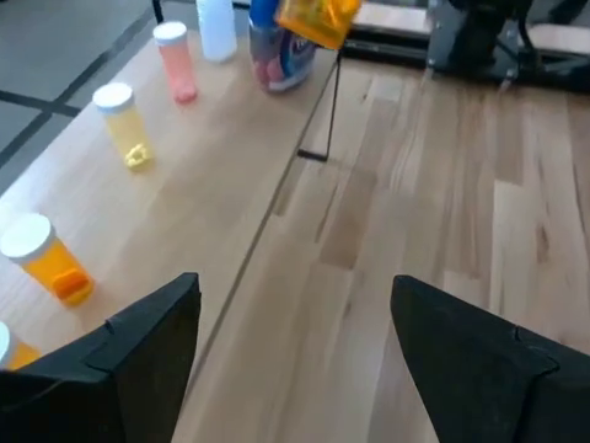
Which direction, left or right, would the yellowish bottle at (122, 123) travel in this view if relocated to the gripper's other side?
right
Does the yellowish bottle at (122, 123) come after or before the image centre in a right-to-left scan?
after
